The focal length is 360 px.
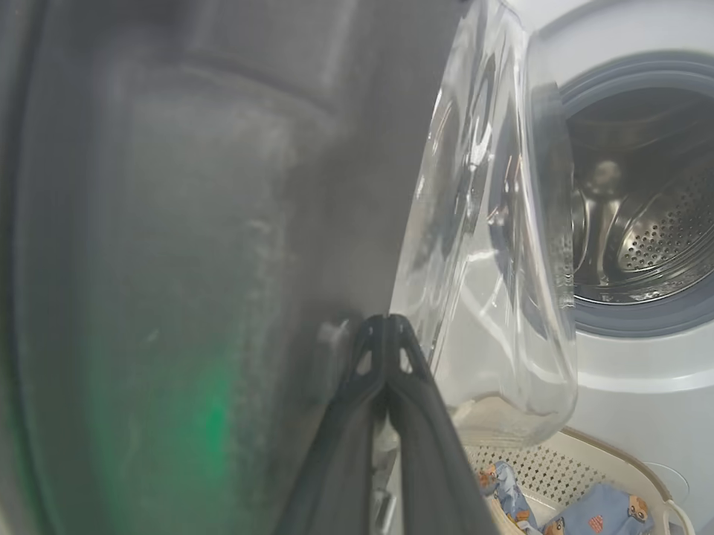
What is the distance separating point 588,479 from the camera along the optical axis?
1.674 ft

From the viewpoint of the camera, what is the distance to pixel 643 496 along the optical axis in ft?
1.474

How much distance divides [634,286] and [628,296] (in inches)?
0.62

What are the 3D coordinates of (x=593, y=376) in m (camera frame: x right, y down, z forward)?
(0.345, 0.160, 0.491)

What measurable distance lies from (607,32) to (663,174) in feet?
0.565

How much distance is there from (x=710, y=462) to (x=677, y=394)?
0.420ft

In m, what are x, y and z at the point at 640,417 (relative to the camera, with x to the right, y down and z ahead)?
(0.404, 0.214, 0.464)

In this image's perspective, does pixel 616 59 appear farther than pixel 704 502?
No

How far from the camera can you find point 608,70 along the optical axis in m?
0.374

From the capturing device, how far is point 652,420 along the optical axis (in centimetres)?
45.7

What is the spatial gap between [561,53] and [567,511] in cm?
61.0

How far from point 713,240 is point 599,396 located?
9.96 inches

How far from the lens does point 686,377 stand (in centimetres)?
42.7

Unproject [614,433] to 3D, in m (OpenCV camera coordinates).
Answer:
(0.385, 0.249, 0.491)

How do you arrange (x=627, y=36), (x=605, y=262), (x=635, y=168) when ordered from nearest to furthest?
(x=627, y=36), (x=635, y=168), (x=605, y=262)

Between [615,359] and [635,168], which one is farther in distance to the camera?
[615,359]

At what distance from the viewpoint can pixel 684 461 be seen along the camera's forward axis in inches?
17.86

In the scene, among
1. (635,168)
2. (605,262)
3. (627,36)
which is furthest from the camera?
(605,262)

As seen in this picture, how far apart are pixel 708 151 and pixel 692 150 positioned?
0.015 metres

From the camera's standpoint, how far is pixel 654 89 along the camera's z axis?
0.349m

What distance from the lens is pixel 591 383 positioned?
0.487 metres

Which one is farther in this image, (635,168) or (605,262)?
(605,262)

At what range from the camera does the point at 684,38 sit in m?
0.330
